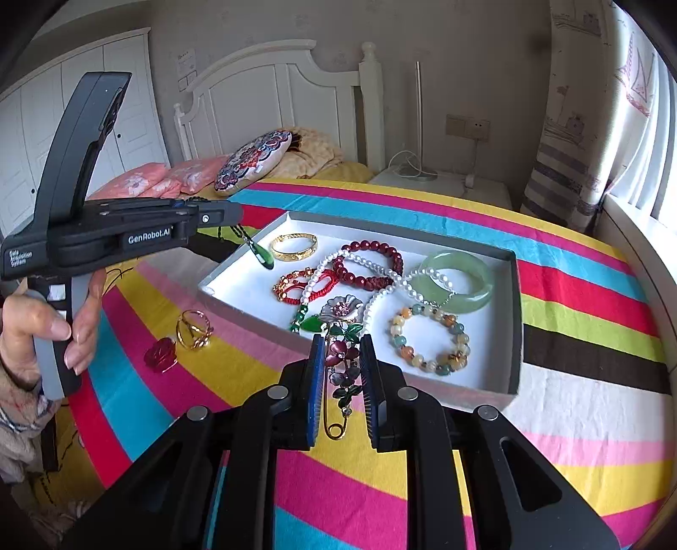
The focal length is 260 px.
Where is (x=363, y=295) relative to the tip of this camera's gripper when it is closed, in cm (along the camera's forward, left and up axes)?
(12.1, -2.1, 2.1)

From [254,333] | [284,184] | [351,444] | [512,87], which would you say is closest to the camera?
[351,444]

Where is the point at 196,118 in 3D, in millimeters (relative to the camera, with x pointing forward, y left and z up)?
(1328, 983, 1102)

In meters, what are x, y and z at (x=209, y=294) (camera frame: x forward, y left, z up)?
(0.228, 0.125, -0.014)

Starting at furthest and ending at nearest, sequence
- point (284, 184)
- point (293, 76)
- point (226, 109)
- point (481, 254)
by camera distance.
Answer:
point (226, 109) > point (293, 76) > point (284, 184) > point (481, 254)

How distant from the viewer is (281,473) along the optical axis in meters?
0.13

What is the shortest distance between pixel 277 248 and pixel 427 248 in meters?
0.18

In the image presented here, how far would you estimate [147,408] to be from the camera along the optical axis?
0.549 ft

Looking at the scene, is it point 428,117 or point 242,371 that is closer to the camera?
point 242,371

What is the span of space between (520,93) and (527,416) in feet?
3.45

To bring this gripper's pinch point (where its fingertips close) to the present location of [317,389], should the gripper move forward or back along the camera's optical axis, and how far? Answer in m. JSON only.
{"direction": "back", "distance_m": 0.049}

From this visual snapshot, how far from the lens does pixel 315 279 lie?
0.26m

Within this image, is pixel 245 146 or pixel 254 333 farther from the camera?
pixel 245 146

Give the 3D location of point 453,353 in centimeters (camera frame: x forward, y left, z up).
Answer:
(17.5, -8.3, -5.4)

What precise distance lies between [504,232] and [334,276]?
25.8 cm

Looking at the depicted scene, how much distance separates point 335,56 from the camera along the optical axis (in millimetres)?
818

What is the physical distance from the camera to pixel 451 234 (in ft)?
1.07

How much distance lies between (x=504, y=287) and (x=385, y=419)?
0.22m

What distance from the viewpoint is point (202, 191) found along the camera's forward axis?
1.14 metres

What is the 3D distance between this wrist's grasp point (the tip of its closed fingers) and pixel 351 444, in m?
0.08

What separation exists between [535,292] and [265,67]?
1403mm

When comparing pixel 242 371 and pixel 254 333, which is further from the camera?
pixel 254 333

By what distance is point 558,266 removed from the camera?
25.4 centimetres

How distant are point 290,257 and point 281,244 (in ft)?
0.14

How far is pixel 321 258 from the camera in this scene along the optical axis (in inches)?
11.95

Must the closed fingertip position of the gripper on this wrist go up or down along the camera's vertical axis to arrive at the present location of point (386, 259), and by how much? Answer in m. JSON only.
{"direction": "up", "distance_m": 0.059}

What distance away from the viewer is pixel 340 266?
0.892 feet
